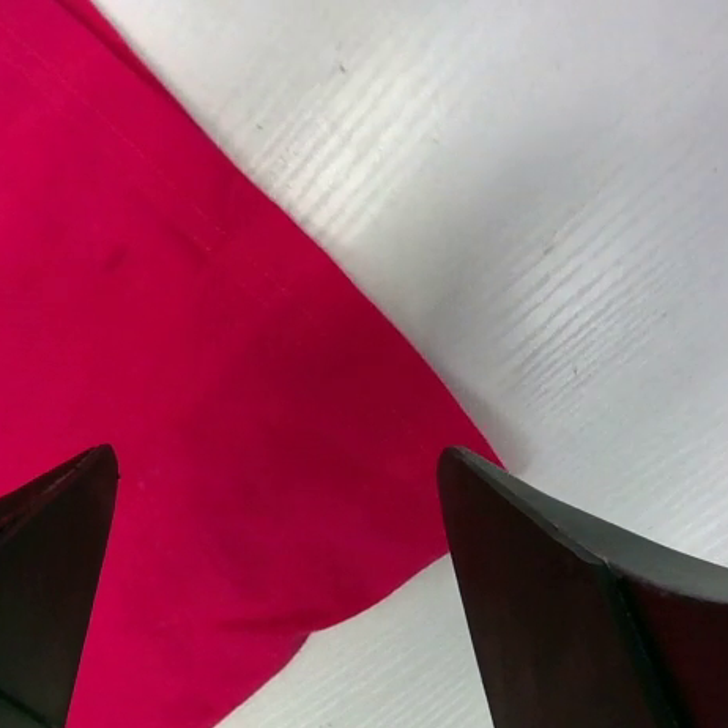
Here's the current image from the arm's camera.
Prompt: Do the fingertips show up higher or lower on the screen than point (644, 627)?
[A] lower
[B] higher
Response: [B] higher

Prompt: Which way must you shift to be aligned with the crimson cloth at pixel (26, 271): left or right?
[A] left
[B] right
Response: [A] left

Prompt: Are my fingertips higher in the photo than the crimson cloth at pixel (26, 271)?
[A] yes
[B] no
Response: [B] no

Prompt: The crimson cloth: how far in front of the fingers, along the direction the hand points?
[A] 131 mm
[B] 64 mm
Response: [B] 64 mm

